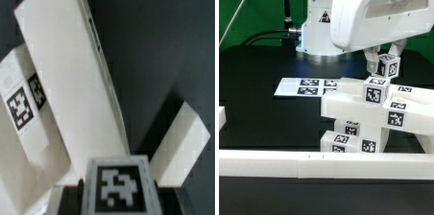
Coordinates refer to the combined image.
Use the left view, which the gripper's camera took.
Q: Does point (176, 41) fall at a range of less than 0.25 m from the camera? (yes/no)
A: Yes
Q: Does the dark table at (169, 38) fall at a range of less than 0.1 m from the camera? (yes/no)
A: No
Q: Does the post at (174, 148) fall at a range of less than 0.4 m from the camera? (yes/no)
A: Yes
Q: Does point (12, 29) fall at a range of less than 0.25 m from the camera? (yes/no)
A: Yes
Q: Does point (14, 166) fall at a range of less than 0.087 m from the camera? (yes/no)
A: No
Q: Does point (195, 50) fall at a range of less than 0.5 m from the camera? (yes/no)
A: Yes
